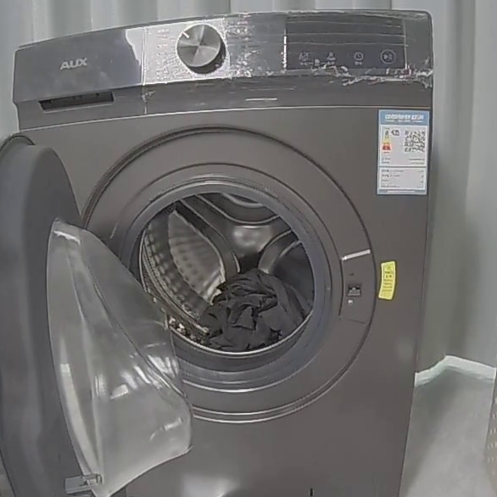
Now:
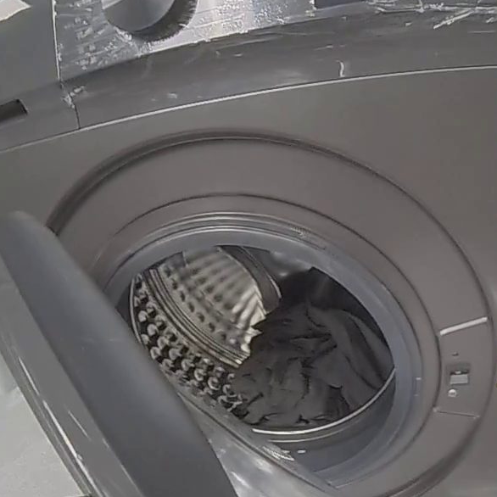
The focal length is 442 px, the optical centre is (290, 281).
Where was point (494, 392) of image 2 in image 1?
[377, 302]
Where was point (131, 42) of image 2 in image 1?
[188, 72]
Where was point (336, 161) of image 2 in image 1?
[287, 149]
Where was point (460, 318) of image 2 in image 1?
[354, 250]
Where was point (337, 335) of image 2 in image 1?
[278, 293]
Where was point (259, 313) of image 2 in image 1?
[221, 278]
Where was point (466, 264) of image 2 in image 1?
[356, 214]
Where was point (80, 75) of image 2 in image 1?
[154, 85]
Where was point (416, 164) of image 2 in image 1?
[329, 154]
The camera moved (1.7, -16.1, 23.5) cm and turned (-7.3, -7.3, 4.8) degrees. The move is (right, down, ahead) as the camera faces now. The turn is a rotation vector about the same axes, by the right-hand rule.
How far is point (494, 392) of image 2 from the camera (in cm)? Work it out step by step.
Same point in image 1: (377, 302)
Lens distortion: too large to triangulate
Estimated depth: about 36.9 cm
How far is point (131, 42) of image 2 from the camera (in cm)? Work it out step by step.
Same point in image 1: (188, 72)
Lens distortion: too large to triangulate
Estimated depth: about 27.0 cm
